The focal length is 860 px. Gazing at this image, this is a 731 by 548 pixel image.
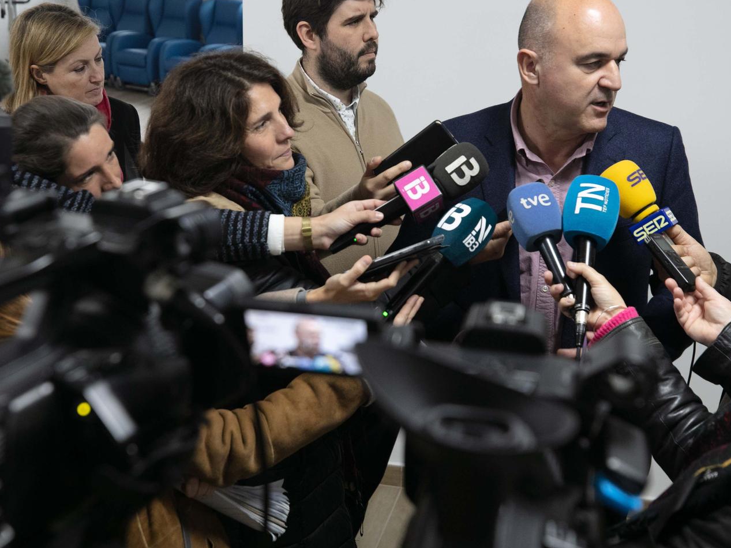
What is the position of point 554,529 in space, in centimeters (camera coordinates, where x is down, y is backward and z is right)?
(17, -57, 12)

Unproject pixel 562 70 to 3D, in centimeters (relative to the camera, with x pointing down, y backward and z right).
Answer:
(-45, -187, 43)

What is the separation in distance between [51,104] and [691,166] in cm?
188

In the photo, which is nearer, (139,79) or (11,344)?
(11,344)

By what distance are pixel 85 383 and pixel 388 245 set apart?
5.90ft

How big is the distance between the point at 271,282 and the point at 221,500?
1.32ft

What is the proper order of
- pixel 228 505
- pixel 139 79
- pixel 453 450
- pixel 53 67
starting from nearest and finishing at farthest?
pixel 453 450 < pixel 228 505 < pixel 53 67 < pixel 139 79

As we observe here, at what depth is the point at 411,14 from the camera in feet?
8.90

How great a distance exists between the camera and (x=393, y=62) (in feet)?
9.10

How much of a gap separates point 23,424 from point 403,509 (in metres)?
2.39

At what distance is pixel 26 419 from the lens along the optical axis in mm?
577

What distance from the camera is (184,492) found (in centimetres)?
139

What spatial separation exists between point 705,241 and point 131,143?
1.83 m

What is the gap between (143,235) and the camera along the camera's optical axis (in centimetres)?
67

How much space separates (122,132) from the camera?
2.68 metres

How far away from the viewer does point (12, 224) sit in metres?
0.69

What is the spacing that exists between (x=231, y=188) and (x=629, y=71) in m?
1.46

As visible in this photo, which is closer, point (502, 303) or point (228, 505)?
point (502, 303)

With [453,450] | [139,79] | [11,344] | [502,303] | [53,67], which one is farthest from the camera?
[139,79]

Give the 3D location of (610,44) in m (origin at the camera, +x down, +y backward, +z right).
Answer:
(-0.50, -1.86, 0.54)

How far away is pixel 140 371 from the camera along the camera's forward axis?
2.08ft

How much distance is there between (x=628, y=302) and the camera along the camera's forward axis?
1958mm

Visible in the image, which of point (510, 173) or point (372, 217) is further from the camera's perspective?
point (510, 173)
